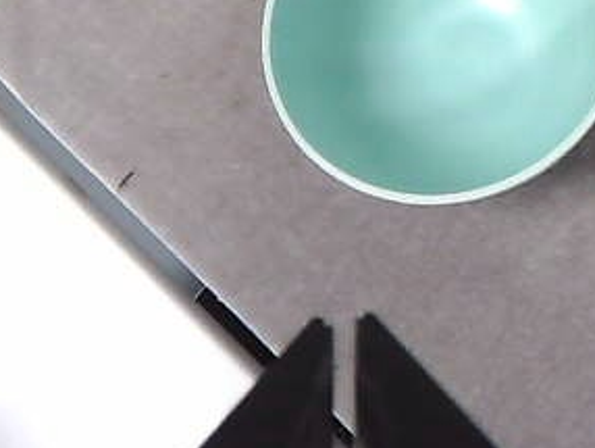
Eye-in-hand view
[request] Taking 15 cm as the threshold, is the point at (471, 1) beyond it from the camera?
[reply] Yes.
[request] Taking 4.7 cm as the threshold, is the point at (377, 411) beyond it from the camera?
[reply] Yes.
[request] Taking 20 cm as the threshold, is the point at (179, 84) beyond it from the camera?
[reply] Yes.
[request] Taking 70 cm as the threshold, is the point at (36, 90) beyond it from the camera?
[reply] No.
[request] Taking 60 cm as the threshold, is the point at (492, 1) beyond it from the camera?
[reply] No.
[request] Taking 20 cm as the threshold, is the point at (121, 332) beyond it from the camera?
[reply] Yes.
